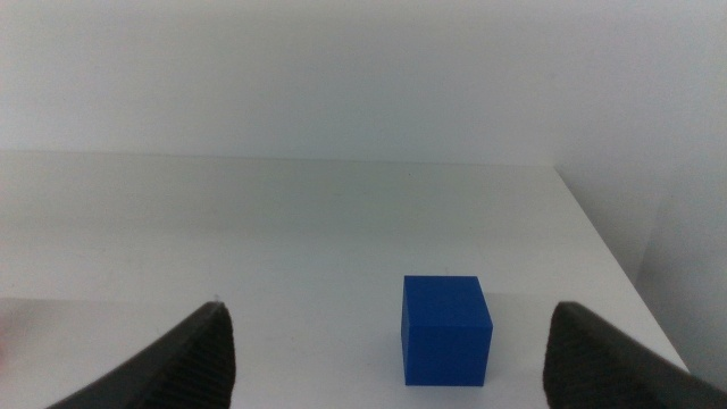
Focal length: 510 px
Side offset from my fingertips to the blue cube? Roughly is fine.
0.04 meters to the right

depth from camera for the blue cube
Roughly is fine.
0.30 meters

